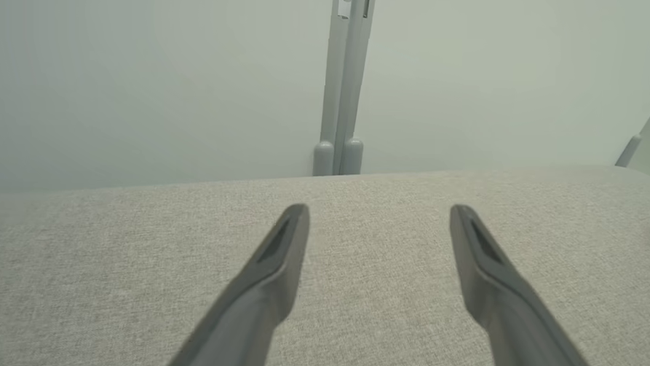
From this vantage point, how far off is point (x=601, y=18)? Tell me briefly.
Point (x=601, y=18) lies at roughly 68.2 cm from the camera.
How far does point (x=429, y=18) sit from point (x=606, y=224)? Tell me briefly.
The distance from point (x=606, y=224) to point (x=429, y=18) is 44.5 cm.
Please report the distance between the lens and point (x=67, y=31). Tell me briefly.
The depth of point (x=67, y=31) is 48.6 cm.
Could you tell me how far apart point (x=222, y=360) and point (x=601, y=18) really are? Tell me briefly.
The vector from point (x=222, y=360) to point (x=601, y=18) has a length of 94.7 cm.
